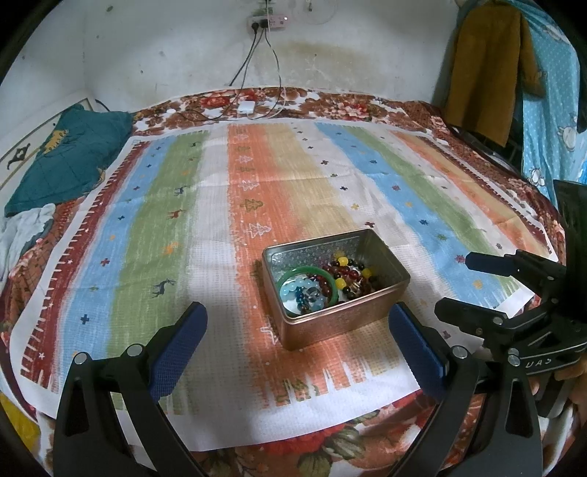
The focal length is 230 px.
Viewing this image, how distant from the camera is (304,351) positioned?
0.731ft

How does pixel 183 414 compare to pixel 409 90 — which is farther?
pixel 409 90

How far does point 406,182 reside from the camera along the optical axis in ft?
1.686

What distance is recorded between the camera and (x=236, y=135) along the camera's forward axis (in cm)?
63.3

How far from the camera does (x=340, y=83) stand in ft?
3.203

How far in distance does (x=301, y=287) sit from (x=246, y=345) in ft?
0.330

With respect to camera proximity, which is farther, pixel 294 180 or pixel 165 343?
pixel 294 180

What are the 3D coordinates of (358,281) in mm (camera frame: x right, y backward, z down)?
(79, -286, 51)

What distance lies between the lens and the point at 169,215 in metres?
0.361

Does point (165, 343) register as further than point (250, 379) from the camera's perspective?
No

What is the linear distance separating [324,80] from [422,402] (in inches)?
50.70

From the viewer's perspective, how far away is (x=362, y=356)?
21.7 cm

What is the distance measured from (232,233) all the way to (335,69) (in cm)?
110.0

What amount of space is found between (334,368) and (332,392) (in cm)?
2.7

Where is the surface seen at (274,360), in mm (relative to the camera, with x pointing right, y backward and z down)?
(-24, -212, 123)

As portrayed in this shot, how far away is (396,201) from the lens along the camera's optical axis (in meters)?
0.447

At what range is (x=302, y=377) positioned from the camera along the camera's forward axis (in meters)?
0.199

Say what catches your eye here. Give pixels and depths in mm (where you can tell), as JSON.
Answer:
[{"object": "striped cloth", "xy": [153, 234], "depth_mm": 324}, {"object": "green bangle", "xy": [306, 271]}, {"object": "teal cushion", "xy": [62, 154]}, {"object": "open metal tin", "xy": [378, 304], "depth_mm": 218}, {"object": "floral bedspread", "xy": [330, 104], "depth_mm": 914}]
